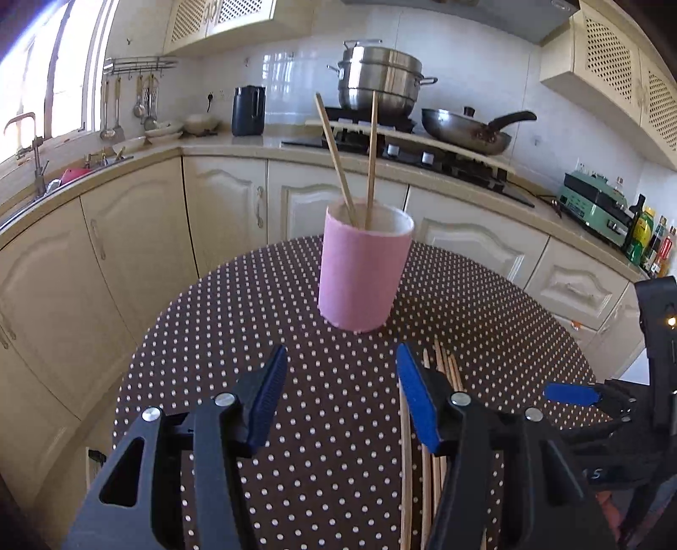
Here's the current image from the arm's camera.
[request] Find the depth of the table at (211, 338). (in centimetres) Return JSON.
[reply] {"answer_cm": 22.7}
[request] What is the direct line distance between the pink cup at (359, 275) and pixel (246, 323)? (in centimetres) Return JSON.
[reply] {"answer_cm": 12.4}
[request] Check: the polished steel steamer pot at (378, 78) nearer than 40 cm to camera? Return JSON.
[reply] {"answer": false}
[request] Compute the depth difference, pixel (455, 115) minus the pink cup at (359, 275). (in centimetres) Return JSON.
[reply] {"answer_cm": 35.5}
[request] Can you tell how far pixel (499, 165) is from the camera? (in centimetres) Return JSON.
[reply] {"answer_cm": 58.0}
